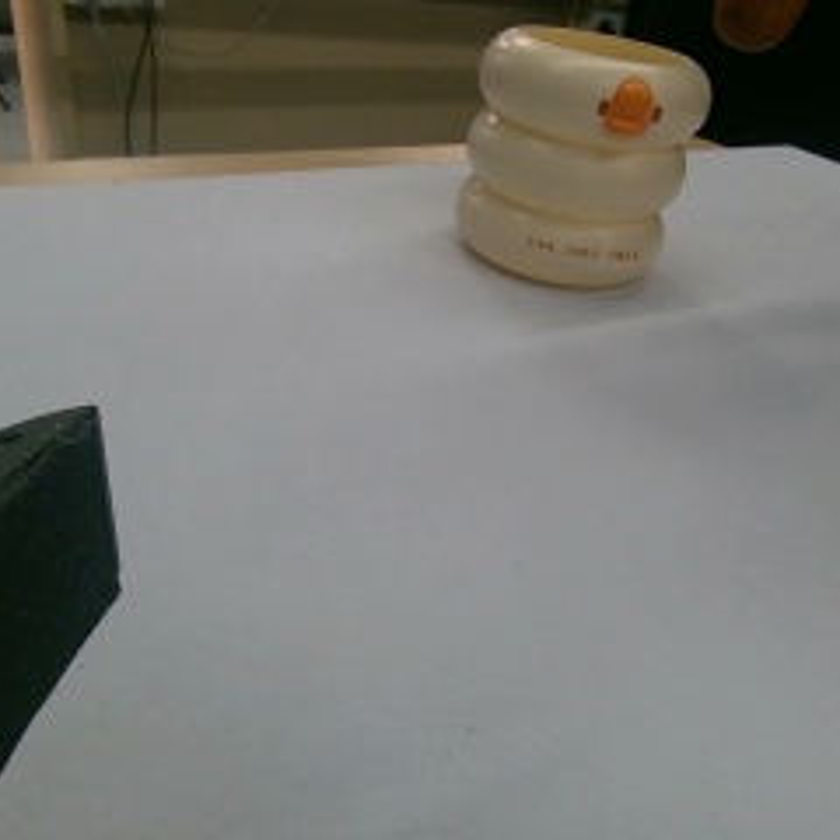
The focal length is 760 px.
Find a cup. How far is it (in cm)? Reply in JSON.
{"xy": [572, 159], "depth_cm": 32.4}
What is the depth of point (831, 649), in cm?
19.6
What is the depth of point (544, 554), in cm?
21.1
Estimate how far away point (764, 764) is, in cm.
16.6
